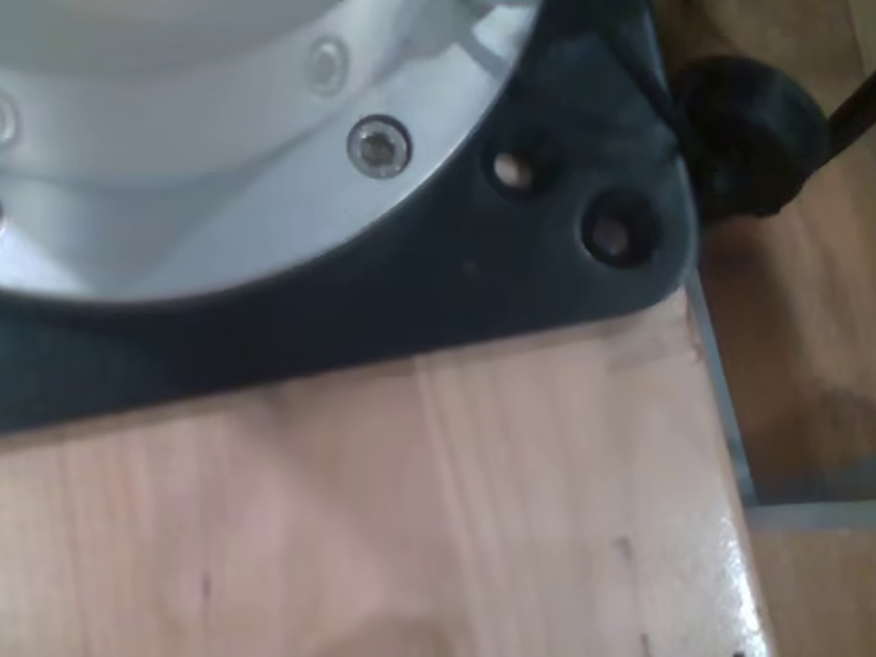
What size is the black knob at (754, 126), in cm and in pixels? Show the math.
Real size ≈ 2.5 cm
Opposite edges: (738, 57), (774, 212)
Size in pixels = √((774 - 738)² + (212 - 57)²) = 159 px
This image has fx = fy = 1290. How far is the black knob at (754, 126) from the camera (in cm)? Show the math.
Distance from the camera = focal length · real size / size in pixels = 1290 · 2.5 / 159 = 20.3 cm
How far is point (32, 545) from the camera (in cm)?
17.7
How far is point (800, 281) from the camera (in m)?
1.054
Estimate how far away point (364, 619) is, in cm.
18.2
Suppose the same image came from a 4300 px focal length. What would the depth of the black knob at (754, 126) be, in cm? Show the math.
Distance from the camera = focal length · real size / size in pixels = 4300 · 2.5 / 159 = 67.6 cm
